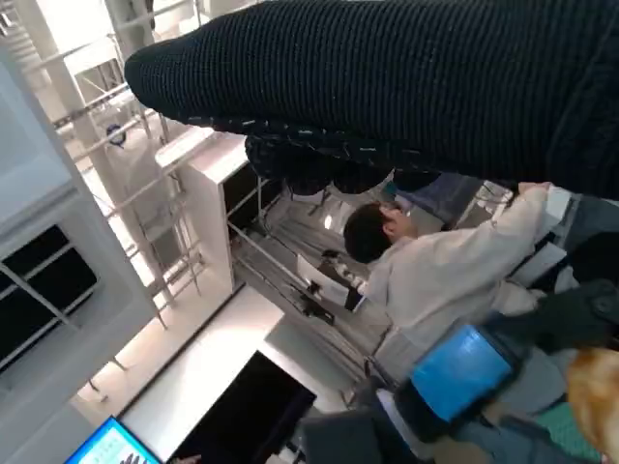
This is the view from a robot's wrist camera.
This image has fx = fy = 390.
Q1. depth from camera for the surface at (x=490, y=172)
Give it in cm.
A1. 6.1 centimeters

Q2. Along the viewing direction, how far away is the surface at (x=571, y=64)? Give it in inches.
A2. 2.0 inches

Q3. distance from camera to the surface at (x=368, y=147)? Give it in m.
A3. 0.068 meters

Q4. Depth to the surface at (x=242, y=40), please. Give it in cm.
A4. 7.0 centimeters

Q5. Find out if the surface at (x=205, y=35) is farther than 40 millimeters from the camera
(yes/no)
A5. yes

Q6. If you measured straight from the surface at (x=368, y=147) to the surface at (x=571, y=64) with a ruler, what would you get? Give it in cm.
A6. 3.0 centimeters

